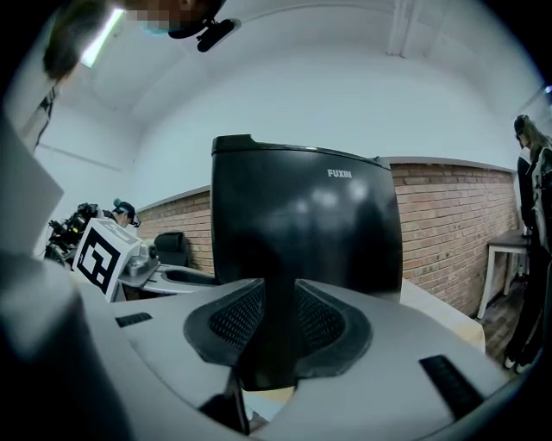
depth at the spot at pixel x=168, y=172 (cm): 108.7
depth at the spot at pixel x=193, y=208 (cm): 108.7
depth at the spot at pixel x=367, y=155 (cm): 61.3
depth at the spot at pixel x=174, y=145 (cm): 110.9
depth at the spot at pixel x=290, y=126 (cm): 75.0
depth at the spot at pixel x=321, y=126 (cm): 69.5
